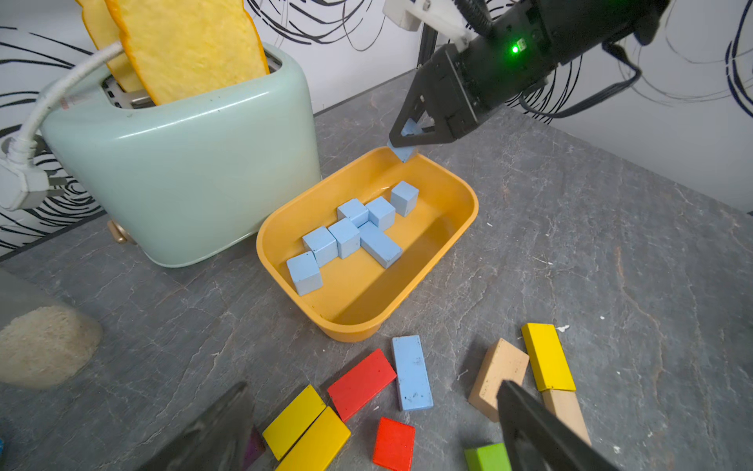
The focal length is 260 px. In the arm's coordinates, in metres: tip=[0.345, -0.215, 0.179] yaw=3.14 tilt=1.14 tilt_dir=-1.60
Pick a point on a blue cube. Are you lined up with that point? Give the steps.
Blue cube: at (302, 265)
Where the gripper would land if it went straight down: (362, 430)
Error right in the picture ≈ -0.070 m
Error up in the picture ≈ 0.137 m
Picture right, in the arm's axes = (cos(yaw), sin(yaw)) = (cos(3.14), sin(3.14)) = (-1.000, 0.002)
Picture up, in the arm's axes = (-sin(yaw), cos(yaw)) = (-0.002, -1.000)
Move = error right × picture right + error up × picture up = -0.070 × (-1.000, 0.002) + 0.137 × (-0.002, -1.000) = (0.070, -0.137) m
Target = tip + move = (0.345, -0.215) + (0.070, -0.137) = (0.415, -0.352) m
Length of the move = √(0.070² + (-0.137)²) = 0.154 m
Lined up (within 0.02 m)? 0.154 ≥ 0.02, so no
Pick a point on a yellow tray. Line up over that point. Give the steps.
Yellow tray: at (364, 291)
Where the gripper would land if it went straight down: (362, 430)
Error right in the picture ≈ 0.000 m
Error up in the picture ≈ 0.125 m
Picture right, in the arm's axes = (cos(yaw), sin(yaw)) = (cos(3.14), sin(3.14)) = (-1.000, 0.002)
Picture up, in the arm's axes = (-sin(yaw), cos(yaw)) = (-0.002, -1.000)
Move = error right × picture right + error up × picture up = 0.000 × (-1.000, 0.002) + 0.125 × (-0.002, -1.000) = (0.000, -0.125) m
Target = tip + move = (0.345, -0.215) + (0.000, -0.125) = (0.345, -0.340) m
Length of the move = √(0.000² + (-0.125)²) = 0.125 m
Lined up before moving (within 0.02 m)? 0.125 ≥ 0.02, so no
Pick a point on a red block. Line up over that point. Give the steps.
Red block: at (370, 376)
Where the gripper would land if it went straight down: (362, 430)
Error right in the picture ≈ 0.006 m
Error up in the picture ≈ 0.037 m
Picture right, in the arm's axes = (cos(yaw), sin(yaw)) = (cos(3.14), sin(3.14)) = (-1.000, 0.002)
Picture up, in the arm's axes = (-sin(yaw), cos(yaw)) = (-0.002, -1.000)
Move = error right × picture right + error up × picture up = 0.006 × (-1.000, 0.002) + 0.037 × (-0.002, -1.000) = (-0.006, -0.037) m
Target = tip + move = (0.345, -0.215) + (-0.006, -0.037) = (0.339, -0.252) m
Length of the move = √((-0.006)² + (-0.037)²) = 0.037 m
Lined up before moving (within 0.02 m)? 0.037 ≥ 0.02, so no
